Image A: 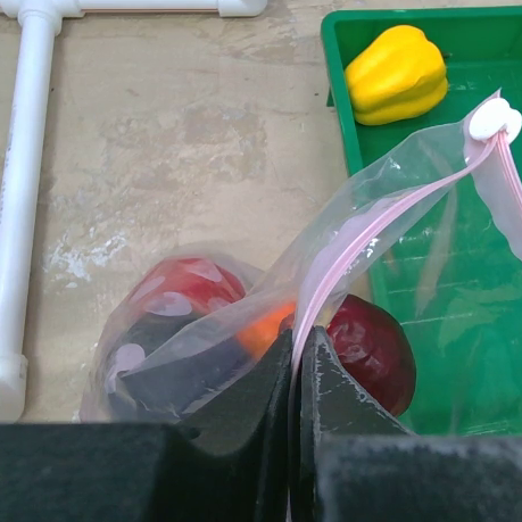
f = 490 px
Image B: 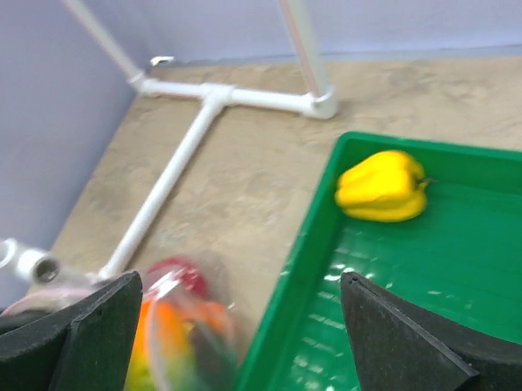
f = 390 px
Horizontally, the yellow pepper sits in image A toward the right.
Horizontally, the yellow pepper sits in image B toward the right.
